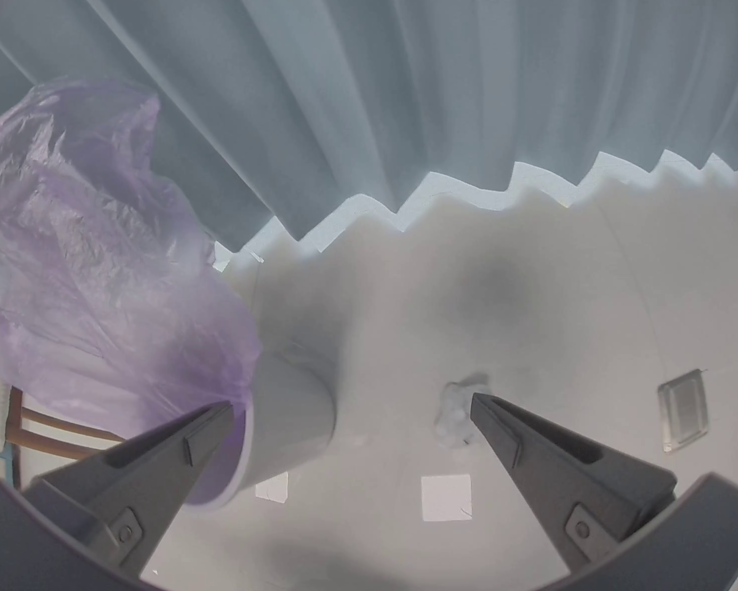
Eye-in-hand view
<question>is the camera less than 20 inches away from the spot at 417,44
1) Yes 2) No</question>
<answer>1) Yes</answer>
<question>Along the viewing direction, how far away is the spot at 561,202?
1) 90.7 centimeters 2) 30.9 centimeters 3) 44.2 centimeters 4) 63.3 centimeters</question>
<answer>3) 44.2 centimeters</answer>
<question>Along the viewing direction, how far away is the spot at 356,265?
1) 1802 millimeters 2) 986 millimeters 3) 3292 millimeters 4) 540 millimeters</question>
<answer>4) 540 millimeters</answer>
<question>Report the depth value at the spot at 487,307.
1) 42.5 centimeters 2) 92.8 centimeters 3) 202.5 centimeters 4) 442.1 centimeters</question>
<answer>1) 42.5 centimeters</answer>
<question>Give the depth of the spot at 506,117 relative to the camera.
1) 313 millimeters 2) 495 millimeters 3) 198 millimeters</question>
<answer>1) 313 millimeters</answer>
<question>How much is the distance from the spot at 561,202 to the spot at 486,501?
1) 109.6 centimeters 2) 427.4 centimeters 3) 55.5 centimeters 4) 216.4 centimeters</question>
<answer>3) 55.5 centimeters</answer>
